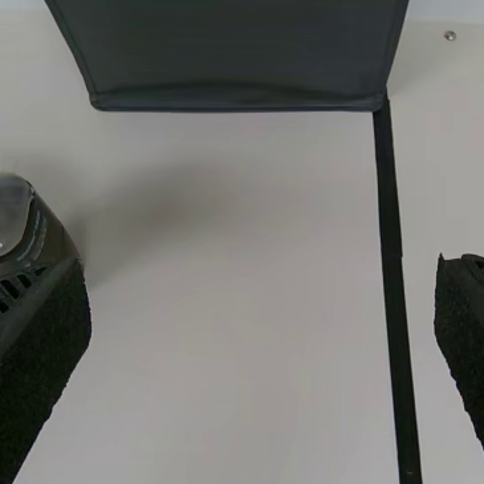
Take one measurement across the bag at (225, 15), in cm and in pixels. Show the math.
Real size ≈ 28.9 cm
Edges: (53, 15), (403, 15)
Size in the image = 403 - 53 = 350 px
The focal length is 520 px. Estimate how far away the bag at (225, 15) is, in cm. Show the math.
Depth = focal length * real size / size in the image = 520 * 28.9 / 350 = 42.9 cm
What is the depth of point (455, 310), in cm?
10.4
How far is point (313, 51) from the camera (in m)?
0.459
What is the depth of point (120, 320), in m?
0.435
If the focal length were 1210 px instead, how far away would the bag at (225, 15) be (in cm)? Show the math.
Depth = focal length * real size / size in the image = 1210 * 28.9 / 350 = 99.9 cm
